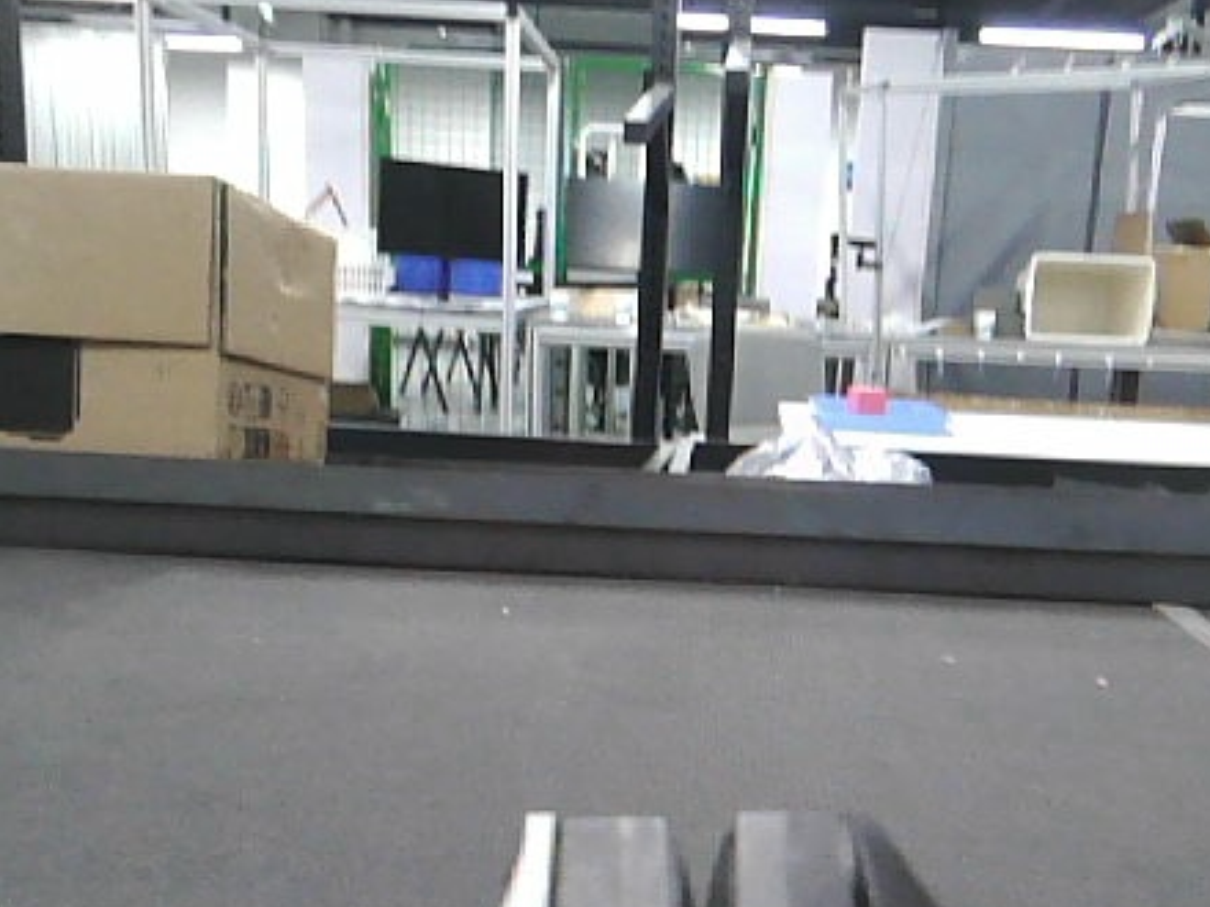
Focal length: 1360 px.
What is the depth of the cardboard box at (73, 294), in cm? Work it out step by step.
Physical size ≈ 20.5 cm
Endpoints: (65, 449), (81, 172)
Size in pixels = √((81 - 65)² + (449 - 172)²) = 277 px
Distance = focal length × physical size / size in pixels = 1360 × 20.5 / 277 = 100.6 cm
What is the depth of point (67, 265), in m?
1.013
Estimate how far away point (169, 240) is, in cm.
100.9
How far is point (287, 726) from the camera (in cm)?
69.5
